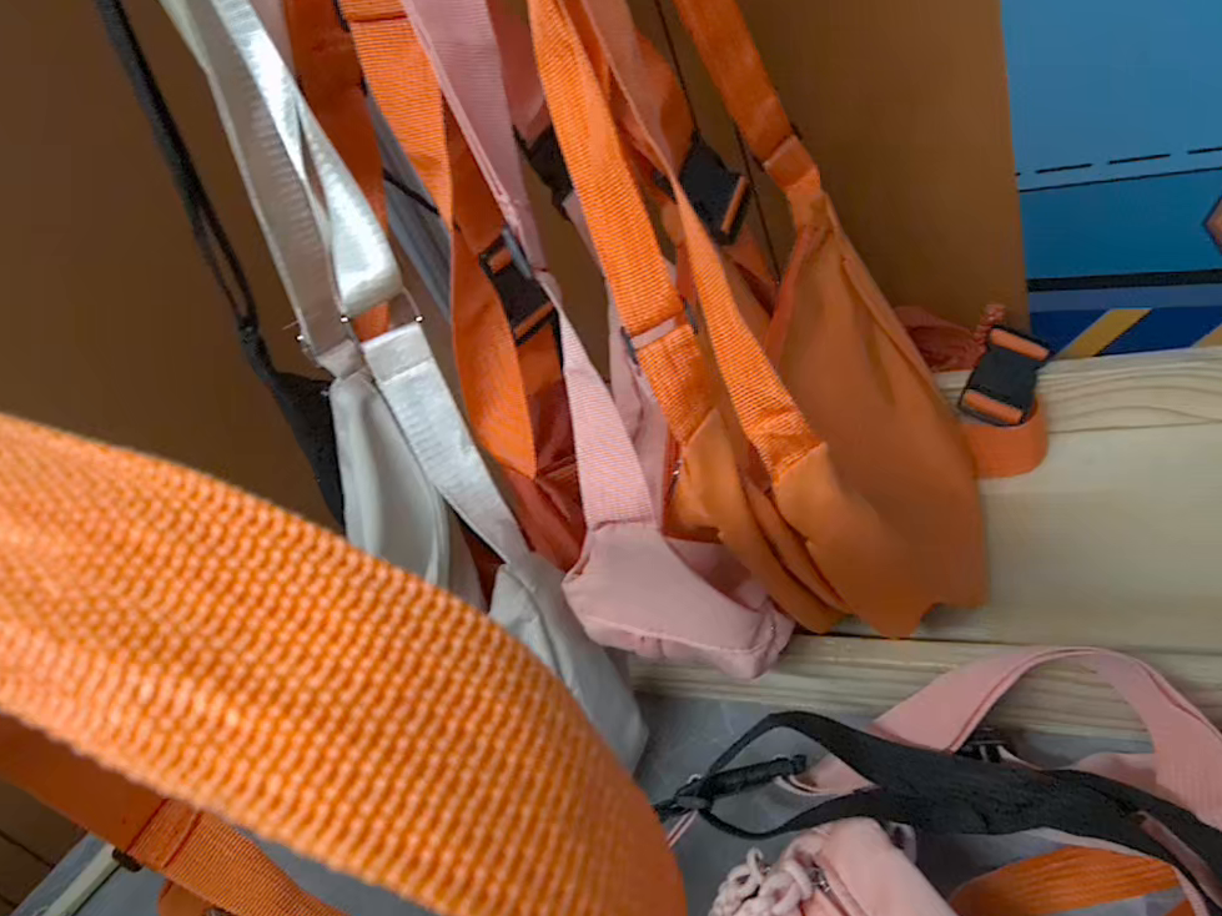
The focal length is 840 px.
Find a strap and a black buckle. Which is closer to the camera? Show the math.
Strap: pixel (40, 570), depth ≈ 7.0 cm
Black buckle: pixel (997, 399), depth ≈ 55.2 cm
Comparison: 7.0 < 55.2
Answer: strap
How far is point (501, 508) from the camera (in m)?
0.465
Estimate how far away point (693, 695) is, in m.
0.552
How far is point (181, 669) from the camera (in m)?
0.067
